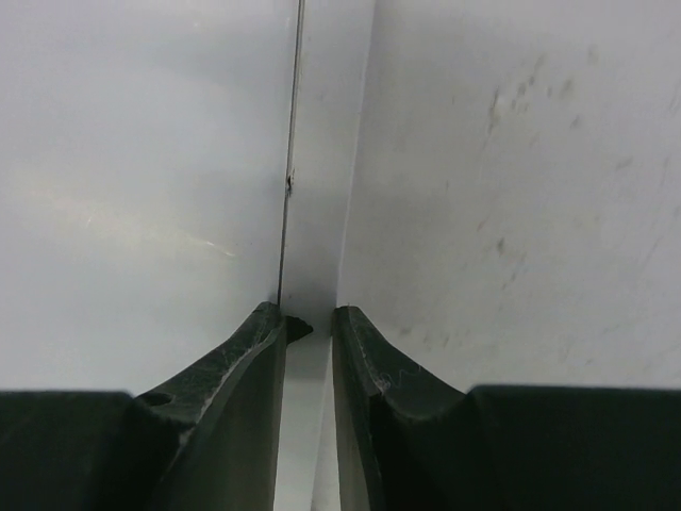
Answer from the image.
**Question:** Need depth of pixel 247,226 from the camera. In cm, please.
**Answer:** 16.0 centimeters

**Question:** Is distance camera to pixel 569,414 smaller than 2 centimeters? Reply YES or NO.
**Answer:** NO

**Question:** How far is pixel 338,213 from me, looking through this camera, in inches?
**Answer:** 6.2 inches

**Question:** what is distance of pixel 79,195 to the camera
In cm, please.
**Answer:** 14.8 centimeters

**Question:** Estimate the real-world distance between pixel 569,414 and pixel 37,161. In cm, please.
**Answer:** 16.2 centimeters

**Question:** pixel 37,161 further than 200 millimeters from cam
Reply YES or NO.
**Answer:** NO

